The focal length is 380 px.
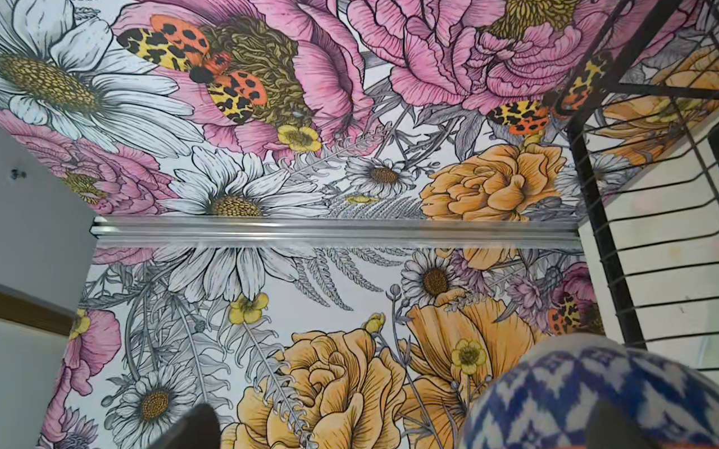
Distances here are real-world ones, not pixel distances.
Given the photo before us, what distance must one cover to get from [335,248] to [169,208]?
309 millimetres

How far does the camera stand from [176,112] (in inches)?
20.18

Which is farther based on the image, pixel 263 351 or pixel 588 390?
pixel 263 351

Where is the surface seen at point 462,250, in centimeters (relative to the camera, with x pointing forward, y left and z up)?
(77.8, -22.0, -5.2)

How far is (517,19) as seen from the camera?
0.36m

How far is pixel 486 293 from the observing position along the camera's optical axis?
2.439ft

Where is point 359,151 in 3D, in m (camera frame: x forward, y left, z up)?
(0.573, -0.003, 0.103)

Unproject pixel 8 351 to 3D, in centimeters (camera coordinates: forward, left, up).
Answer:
(189.2, 155.0, -51.9)

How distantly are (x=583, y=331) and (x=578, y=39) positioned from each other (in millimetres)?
558

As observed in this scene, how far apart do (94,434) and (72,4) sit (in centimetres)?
57.8

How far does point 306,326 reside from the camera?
0.71m

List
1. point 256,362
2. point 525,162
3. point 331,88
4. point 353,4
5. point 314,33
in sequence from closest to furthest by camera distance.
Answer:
point 353,4 → point 314,33 → point 331,88 → point 525,162 → point 256,362

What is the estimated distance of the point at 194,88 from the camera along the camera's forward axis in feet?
1.55

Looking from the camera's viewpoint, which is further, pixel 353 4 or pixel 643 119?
pixel 643 119

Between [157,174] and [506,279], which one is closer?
[157,174]

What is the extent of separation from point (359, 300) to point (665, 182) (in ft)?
1.78

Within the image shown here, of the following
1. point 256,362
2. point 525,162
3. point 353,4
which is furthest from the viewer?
point 256,362

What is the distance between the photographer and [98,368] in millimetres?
681

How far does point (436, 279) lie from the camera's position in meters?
0.75

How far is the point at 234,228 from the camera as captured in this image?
2.498ft

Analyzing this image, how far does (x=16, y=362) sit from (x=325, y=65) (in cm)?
225.0

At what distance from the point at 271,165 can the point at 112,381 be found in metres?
0.42

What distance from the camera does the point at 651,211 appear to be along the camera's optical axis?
547 millimetres
